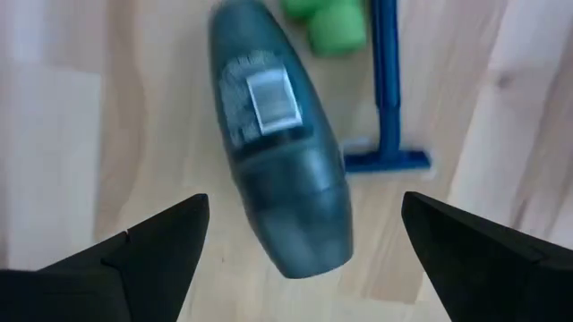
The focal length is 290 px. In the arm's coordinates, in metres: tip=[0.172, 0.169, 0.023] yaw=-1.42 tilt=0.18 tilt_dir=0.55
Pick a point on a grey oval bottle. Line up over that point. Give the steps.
Grey oval bottle: at (279, 165)
Going straight down, the gripper lands at: (313, 209)
Offset right in the picture ~ -0.011 m
Offset up in the picture ~ 0.018 m
Picture right, in the arm's axes = (cos(yaw), sin(yaw)) = (cos(-1.42), sin(-1.42)) = (0.150, -0.989)
Picture up, in the arm's axes = (-sin(yaw), cos(yaw)) = (0.989, 0.150)
Move = offset right * picture right + offset up * picture up = -0.011 * (0.150, -0.989) + 0.018 * (0.989, 0.150) = (0.016, 0.014) m
Goal = tip + move = (0.172, 0.169) + (0.016, 0.014) = (0.188, 0.183) m
Distance to move = sqrt(0.016**2 + 0.014**2) = 0.021 m
Lined up before moving (within 0.02 m)? 0.021 >= 0.02, so no
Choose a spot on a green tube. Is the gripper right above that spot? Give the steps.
Green tube: at (324, 21)
Going straight down, the gripper lands at: (313, 209)
Offset right in the picture ~ 0.004 m
Offset up in the picture ~ 0.071 m
Picture right, in the arm's axes = (cos(yaw), sin(yaw)) = (cos(-1.42), sin(-1.42)) = (0.150, -0.989)
Picture up, in the arm's axes = (-sin(yaw), cos(yaw)) = (0.989, 0.150)
Move = offset right * picture right + offset up * picture up = 0.004 * (0.150, -0.989) + 0.071 * (0.989, 0.150) = (0.071, 0.007) m
Goal = tip + move = (0.172, 0.169) + (0.071, 0.007) = (0.243, 0.176) m
Distance to move = sqrt(0.071**2 + 0.007**2) = 0.071 m
Lined up (within 0.02 m)? 0.071 >= 0.02, so no
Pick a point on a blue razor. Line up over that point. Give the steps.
Blue razor: at (386, 89)
Going straight down, the gripper lands at: (313, 209)
Offset right in the picture ~ 0.032 m
Offset up in the picture ~ 0.045 m
Picture right, in the arm's axes = (cos(yaw), sin(yaw)) = (cos(-1.42), sin(-1.42)) = (0.150, -0.989)
Picture up, in the arm's axes = (-sin(yaw), cos(yaw)) = (0.989, 0.150)
Move = offset right * picture right + offset up * picture up = 0.032 * (0.150, -0.989) + 0.045 * (0.989, 0.150) = (0.049, -0.025) m
Goal = tip + move = (0.172, 0.169) + (0.049, -0.025) = (0.221, 0.144) m
Distance to move = sqrt(0.049**2 + (-0.025)**2) = 0.055 m
Lined up before moving (within 0.02 m)? 0.055 >= 0.02, so no
